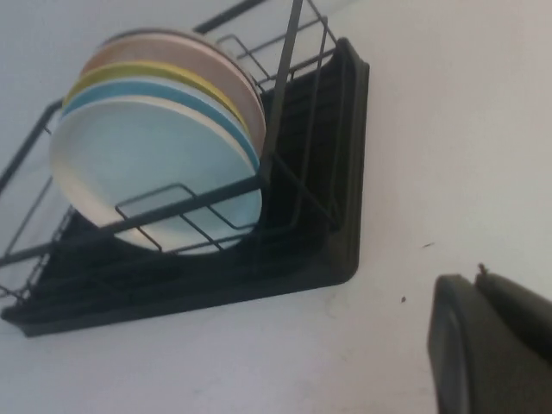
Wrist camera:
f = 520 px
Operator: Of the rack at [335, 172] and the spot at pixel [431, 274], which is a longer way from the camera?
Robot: The farther one is the rack at [335, 172].
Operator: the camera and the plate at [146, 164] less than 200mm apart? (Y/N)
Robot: N
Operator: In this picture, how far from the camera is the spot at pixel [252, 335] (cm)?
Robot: The depth is 43.2cm.
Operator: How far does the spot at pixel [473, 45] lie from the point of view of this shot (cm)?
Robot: It's about 50.9cm away.
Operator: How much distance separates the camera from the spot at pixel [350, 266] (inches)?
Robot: About 16.1in.
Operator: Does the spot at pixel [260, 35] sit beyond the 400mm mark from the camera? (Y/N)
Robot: Y
